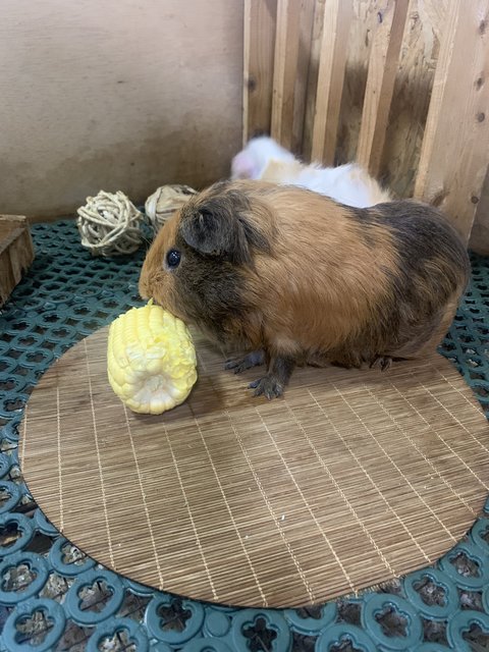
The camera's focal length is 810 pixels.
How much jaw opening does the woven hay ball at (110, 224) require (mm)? About 60 millimetres across.
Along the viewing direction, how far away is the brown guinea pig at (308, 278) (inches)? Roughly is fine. Estimated at 21 inches.
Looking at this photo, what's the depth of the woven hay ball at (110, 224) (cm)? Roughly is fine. It's about 76 centimetres away.
